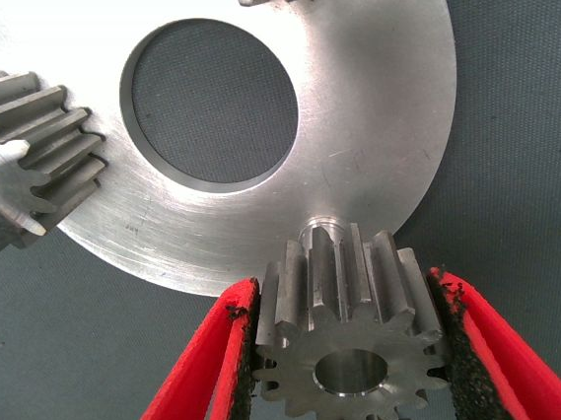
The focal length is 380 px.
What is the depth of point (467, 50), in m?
0.104
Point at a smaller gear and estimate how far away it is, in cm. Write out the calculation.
Location: (349, 341)
Edge pixels: (259, 320), (438, 320)
Apparent size = 438 − 259 = 179 px
Physical size ≈ 3.6 cm
Distance from the camera = focal length × physical size / apparent size = 380 × 3.6 / 179 = 7.6 cm
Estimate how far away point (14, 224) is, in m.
0.093
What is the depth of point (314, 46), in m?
0.098
